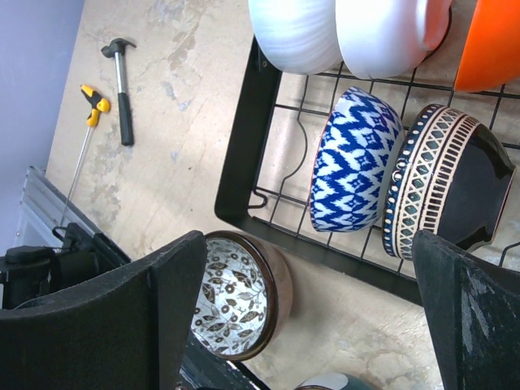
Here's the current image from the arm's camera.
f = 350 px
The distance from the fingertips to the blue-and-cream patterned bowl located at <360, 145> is 9.8 cm.
